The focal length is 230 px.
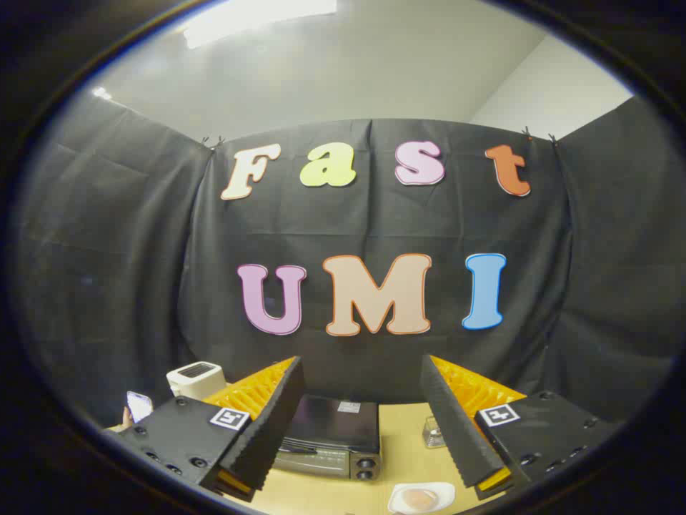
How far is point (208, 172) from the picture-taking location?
98.6cm

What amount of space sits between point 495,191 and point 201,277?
4.181 ft

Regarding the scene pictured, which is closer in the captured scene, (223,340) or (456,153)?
(456,153)

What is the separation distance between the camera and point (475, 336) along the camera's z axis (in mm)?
687

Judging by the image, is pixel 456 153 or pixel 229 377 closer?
pixel 456 153

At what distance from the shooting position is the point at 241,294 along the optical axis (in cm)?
86.0

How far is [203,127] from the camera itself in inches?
38.81

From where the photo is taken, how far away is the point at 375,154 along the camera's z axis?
32.28 inches

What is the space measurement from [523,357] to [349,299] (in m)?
0.76

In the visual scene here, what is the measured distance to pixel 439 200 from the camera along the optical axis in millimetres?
755

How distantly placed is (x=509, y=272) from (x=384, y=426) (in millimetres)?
758

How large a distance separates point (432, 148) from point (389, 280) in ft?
2.03

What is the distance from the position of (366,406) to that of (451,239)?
0.65 m

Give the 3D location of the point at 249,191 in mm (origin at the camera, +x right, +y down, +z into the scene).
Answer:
(-411, -327, 921)

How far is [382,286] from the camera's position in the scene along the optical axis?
2.481 ft

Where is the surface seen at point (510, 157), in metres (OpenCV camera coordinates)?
(0.688, -0.504, 0.711)

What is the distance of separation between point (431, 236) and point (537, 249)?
0.44 m

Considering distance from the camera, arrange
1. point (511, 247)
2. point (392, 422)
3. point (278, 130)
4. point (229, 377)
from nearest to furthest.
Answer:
point (392, 422)
point (511, 247)
point (229, 377)
point (278, 130)

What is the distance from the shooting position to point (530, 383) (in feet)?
2.08

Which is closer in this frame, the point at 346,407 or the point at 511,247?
the point at 346,407

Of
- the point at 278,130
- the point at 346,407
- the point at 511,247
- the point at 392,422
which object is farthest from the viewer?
the point at 278,130

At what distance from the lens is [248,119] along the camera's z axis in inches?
38.94

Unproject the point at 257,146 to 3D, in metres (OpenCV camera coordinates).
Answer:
(-0.422, -0.609, 0.951)
